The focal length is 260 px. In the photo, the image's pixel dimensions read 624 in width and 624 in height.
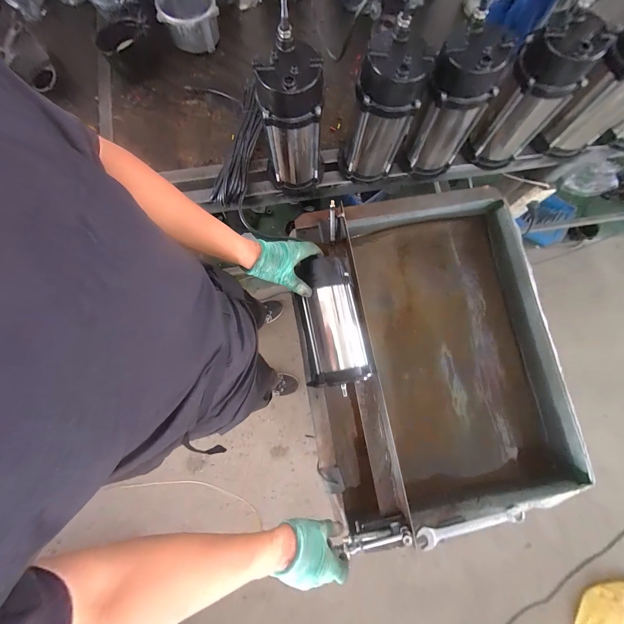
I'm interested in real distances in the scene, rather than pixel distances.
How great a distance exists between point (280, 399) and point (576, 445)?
109.4 cm

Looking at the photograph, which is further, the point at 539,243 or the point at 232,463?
the point at 539,243

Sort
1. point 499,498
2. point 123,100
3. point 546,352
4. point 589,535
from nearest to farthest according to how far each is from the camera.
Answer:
point 499,498 → point 546,352 → point 123,100 → point 589,535

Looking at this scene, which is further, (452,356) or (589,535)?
(589,535)

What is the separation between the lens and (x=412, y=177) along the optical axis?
72.3cm

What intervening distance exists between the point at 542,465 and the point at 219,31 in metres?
1.457

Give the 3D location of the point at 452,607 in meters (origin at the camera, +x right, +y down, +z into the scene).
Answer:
(0.670, 1.408, 1.260)

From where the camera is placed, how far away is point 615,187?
159.1cm

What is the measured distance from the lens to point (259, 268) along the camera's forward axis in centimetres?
46.4

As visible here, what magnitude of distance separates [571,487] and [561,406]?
0.173 m

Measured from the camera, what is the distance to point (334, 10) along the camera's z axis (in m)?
0.849

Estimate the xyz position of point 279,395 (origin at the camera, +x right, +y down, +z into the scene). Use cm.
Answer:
(-16.7, 42.6, 135.4)

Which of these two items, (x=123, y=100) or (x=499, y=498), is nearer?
(x=499, y=498)

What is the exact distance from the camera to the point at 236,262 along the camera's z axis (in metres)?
0.465

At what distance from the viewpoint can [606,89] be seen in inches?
21.45

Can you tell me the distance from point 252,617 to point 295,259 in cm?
169.8

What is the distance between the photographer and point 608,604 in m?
1.203

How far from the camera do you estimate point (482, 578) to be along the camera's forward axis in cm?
129.1

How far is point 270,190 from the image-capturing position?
68.3 centimetres

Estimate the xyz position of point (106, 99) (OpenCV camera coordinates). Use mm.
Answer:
(-572, -589, 735)

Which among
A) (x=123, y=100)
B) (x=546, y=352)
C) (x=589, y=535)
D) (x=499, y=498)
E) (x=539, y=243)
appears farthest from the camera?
(x=539, y=243)

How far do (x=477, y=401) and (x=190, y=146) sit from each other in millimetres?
1063

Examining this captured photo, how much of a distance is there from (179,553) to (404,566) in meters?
1.564
